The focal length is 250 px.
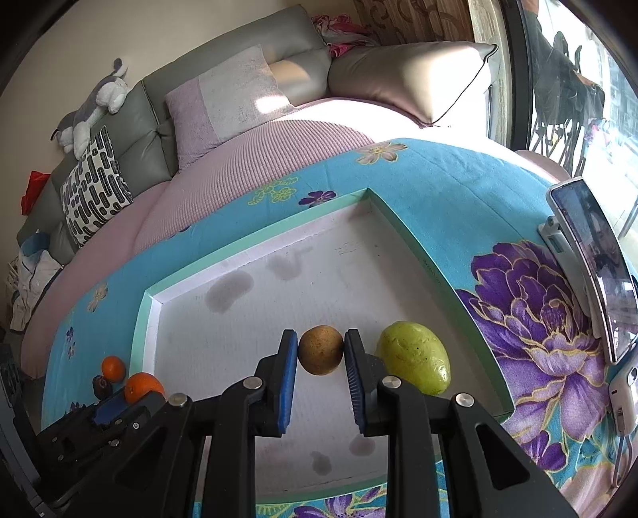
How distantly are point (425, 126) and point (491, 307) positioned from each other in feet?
1.378

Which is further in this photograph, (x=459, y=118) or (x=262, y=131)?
(x=262, y=131)

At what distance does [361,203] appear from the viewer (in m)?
0.243

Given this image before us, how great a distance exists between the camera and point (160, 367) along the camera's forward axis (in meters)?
0.211

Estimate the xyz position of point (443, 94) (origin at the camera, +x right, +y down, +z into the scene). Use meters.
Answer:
(0.254, -0.363, 0.345)

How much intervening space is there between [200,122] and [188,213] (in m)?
0.395

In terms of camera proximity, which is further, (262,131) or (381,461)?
(262,131)

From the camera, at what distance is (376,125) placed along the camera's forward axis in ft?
1.375

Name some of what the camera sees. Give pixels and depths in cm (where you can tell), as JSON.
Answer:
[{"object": "green mango", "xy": [415, 357], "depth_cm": 12.1}, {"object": "stand", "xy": [573, 268]}, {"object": "small brown round fruit", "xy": [321, 350], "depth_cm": 11.6}]

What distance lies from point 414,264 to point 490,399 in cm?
12.2

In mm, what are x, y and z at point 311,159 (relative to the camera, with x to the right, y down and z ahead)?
(-12, -206, 407)

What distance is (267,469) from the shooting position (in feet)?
0.430

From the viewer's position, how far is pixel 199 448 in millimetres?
56

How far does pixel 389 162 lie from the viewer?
30.8cm

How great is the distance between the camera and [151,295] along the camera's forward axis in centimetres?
25.5

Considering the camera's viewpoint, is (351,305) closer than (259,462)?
No

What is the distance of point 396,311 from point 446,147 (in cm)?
28.3

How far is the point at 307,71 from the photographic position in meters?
0.672
